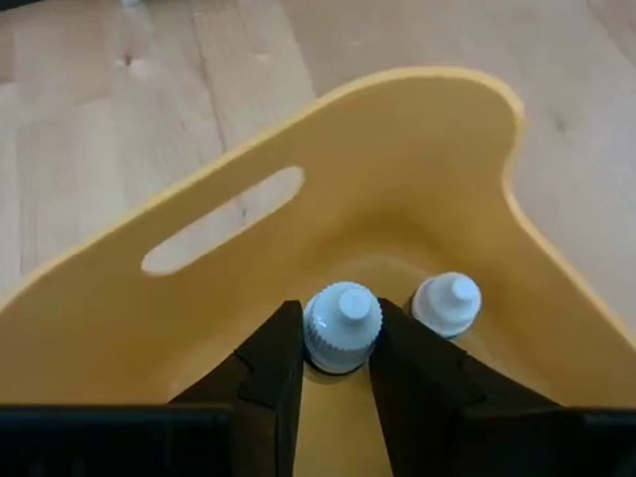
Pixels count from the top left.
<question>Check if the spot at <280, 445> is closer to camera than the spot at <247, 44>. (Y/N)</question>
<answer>Y</answer>
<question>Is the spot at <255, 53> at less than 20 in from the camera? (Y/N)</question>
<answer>Y</answer>
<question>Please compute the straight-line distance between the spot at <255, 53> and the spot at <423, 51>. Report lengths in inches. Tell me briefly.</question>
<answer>As the crow flies, the spot at <255, 53> to the spot at <423, 51> is 3.2 in.</answer>
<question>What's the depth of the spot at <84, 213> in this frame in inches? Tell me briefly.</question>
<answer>The camera is separated from the spot at <84, 213> by 7.1 in.</answer>
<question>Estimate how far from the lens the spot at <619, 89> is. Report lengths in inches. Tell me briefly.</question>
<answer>The spot at <619, 89> is at a depth of 7.7 in.</answer>
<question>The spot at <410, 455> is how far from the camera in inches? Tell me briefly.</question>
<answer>The range from the camera to the spot at <410, 455> is 2.9 in.</answer>
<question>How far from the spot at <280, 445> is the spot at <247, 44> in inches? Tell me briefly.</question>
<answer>The spot at <247, 44> and the spot at <280, 445> are 7.9 in apart.</answer>
